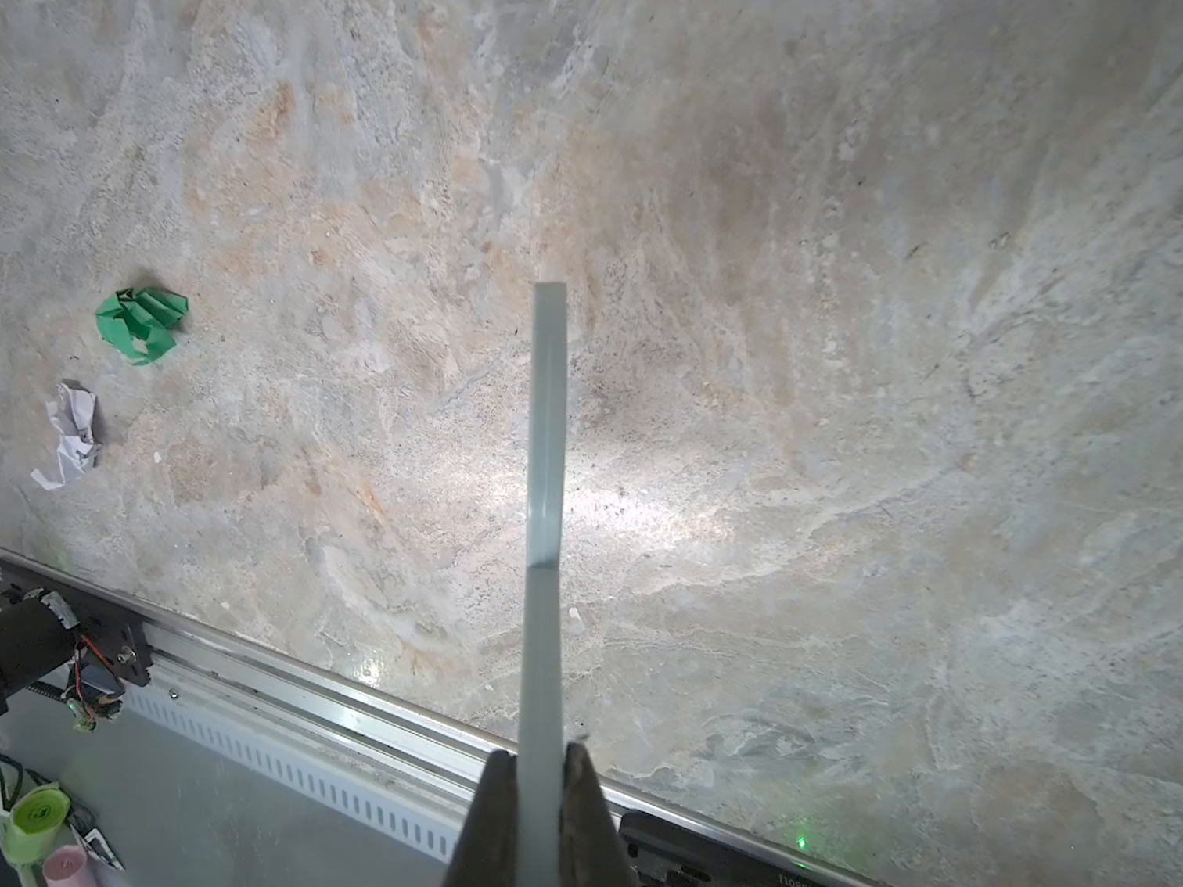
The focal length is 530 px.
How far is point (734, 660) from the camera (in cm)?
25.3
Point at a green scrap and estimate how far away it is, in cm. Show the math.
Pixel: (141, 314)
Endpoints: (117, 348), (167, 291)
Apparent size = √((167 − 117)² + (348 − 291)²) = 76 px
Physical size ≈ 4.2 cm
Distance from the camera = focal length × physical size ÷ apparent size = 530 × 4.2 ÷ 76 = 29.3 cm
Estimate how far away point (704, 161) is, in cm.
19.0
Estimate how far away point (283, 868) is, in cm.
49.2
